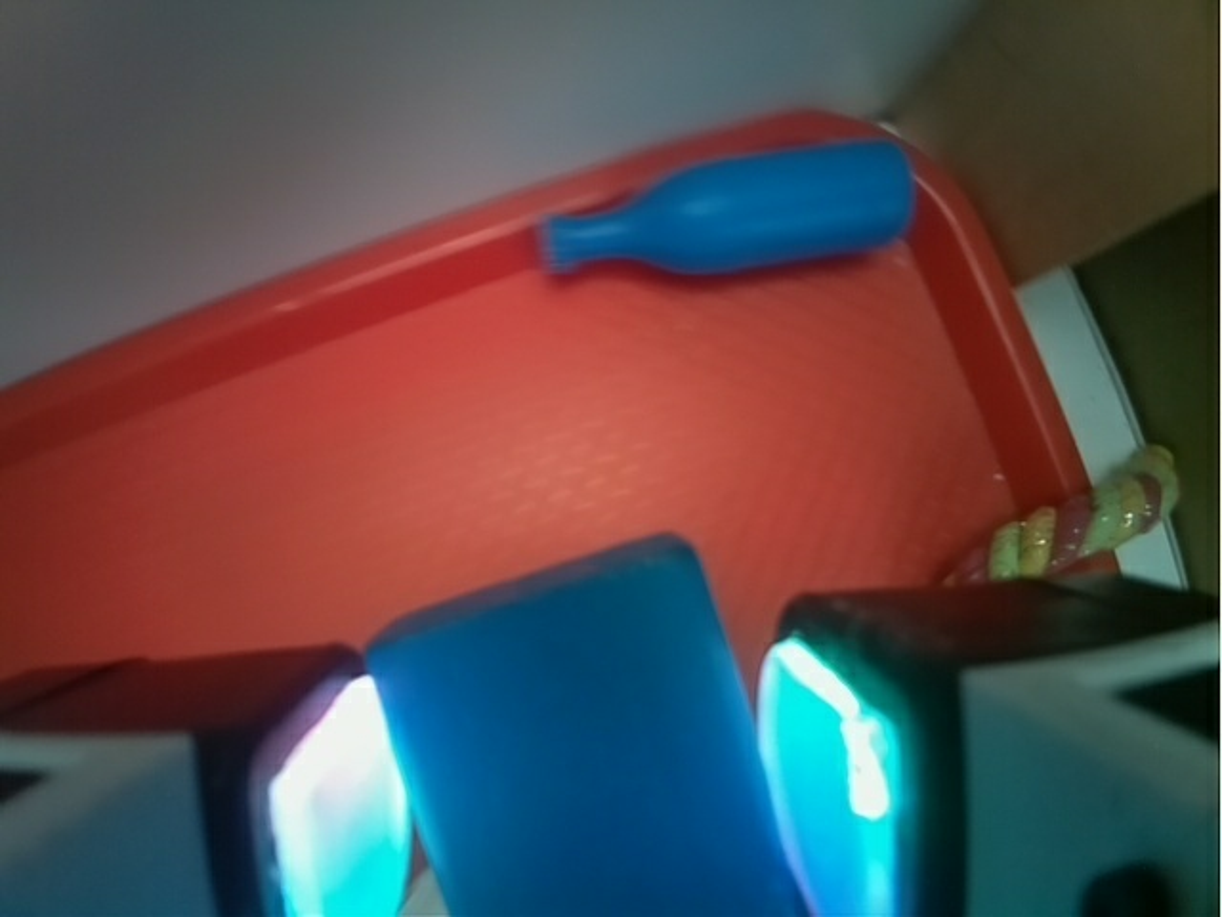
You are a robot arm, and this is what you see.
1. What's the camera's distance to the red tray at <413, 421> (m)? Format: JSON
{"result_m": 0.197}
2. Is the blue bottle at <833, 199>'s width bigger than 0.06 m? Format: JSON
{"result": false}
3. Distance of the blue bottle at <833, 199> from the lens (m)? Format: JSON
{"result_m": 0.179}
4. How long does the blue bottle at <833, 199> measure from end to end (m)? Format: JSON
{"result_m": 0.111}
